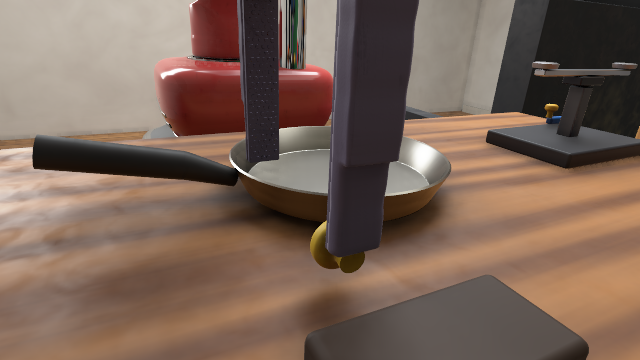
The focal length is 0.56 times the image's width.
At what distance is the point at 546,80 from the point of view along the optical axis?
78.8cm

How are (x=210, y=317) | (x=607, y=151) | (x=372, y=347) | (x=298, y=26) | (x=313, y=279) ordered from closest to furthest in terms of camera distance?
(x=372, y=347)
(x=210, y=317)
(x=313, y=279)
(x=607, y=151)
(x=298, y=26)

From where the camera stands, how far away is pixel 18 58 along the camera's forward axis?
2772 mm

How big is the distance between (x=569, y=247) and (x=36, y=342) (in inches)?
11.79

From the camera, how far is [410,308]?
132 millimetres

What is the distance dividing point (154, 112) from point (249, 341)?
3.552 metres

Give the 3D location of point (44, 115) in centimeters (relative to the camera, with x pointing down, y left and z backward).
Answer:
(-52.6, 224.8, -296.8)

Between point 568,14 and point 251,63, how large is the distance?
787 mm

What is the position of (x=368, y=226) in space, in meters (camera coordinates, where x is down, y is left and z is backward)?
(0.020, -0.021, -0.159)

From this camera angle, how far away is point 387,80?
133 millimetres

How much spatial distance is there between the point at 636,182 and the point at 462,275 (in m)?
0.286

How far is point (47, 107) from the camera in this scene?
2.958 metres

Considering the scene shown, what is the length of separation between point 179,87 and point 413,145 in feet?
1.316

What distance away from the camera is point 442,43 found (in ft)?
14.515

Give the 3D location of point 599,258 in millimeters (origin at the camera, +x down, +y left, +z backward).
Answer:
(50, -177, -231)

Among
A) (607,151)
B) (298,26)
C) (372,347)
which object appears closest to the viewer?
(372,347)

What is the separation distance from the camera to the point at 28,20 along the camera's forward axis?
2.720 metres

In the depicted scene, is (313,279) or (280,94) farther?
(280,94)

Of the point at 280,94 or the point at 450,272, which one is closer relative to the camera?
the point at 450,272

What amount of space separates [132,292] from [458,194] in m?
0.257

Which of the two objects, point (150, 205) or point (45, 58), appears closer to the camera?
point (150, 205)

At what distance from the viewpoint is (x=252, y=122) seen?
10.47 inches

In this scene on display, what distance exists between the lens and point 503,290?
0.144m
